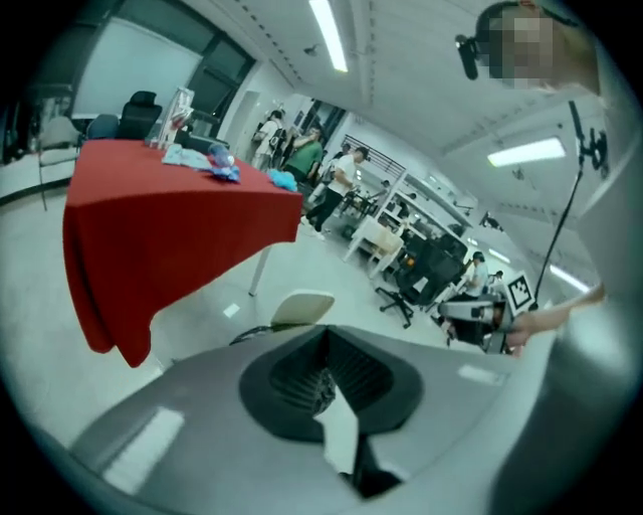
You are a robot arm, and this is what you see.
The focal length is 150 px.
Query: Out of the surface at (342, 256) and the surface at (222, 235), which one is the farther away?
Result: The surface at (342, 256).
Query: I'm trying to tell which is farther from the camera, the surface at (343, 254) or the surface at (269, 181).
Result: The surface at (343, 254).
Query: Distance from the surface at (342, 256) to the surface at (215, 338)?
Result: 205.5 cm.
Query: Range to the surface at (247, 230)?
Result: 48.1 cm.
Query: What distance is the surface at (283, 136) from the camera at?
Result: 244.6 cm.
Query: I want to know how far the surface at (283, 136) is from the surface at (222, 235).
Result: 305.4 cm.
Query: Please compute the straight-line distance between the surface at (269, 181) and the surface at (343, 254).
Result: 207.8 cm.
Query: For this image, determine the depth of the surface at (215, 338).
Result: 71.3 cm.
